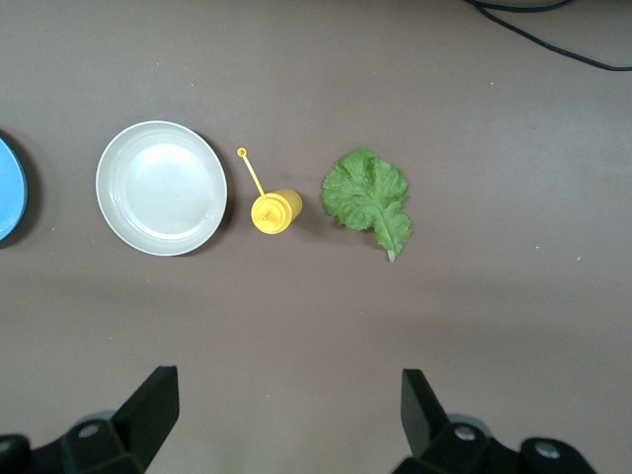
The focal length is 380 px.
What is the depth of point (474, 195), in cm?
56.4
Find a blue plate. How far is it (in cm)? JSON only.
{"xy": [12, 173], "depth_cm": 57.9}
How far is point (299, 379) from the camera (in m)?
0.628
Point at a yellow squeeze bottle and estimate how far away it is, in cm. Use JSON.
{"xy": [275, 209], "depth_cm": 43.2}
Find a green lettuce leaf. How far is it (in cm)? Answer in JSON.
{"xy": [365, 190], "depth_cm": 56.0}
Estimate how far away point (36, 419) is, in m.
0.665
